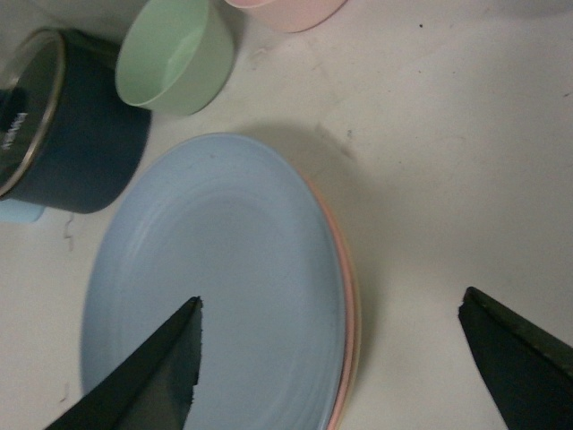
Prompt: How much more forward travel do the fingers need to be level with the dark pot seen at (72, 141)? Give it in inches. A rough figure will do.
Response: roughly 9 in

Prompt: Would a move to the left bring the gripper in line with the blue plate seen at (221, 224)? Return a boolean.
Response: true

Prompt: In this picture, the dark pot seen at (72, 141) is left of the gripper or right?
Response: left

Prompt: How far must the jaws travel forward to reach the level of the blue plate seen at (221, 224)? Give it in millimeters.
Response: roughly 148 mm

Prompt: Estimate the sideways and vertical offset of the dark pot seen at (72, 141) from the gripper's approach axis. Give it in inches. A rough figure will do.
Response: 8 in to the left and 1 in down

